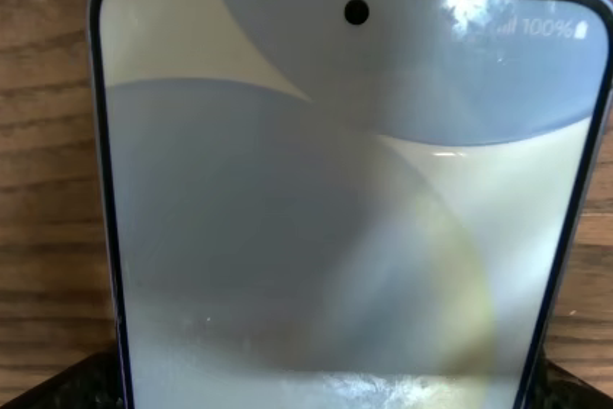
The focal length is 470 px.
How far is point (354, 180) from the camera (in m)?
0.07
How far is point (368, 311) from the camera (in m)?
0.08
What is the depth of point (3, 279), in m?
0.09
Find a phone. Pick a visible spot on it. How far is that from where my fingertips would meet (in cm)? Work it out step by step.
Where the fingertips would meet: pixel (319, 378), depth: about 9.5 cm
Phone: pixel (354, 110), depth: about 7.2 cm
Ahead = object depth - fingertip depth = 7.2 - 9.5 = -2.3 cm
Right of the fingertips: about 0.5 cm
Down from the fingertips: about -4.9 cm
Distance = sqrt(ahead^2 + right^2 + down^2) = sqrt((-2.3)^2 + 0.5^2 + (-4.9)^2) = 5.4 cm
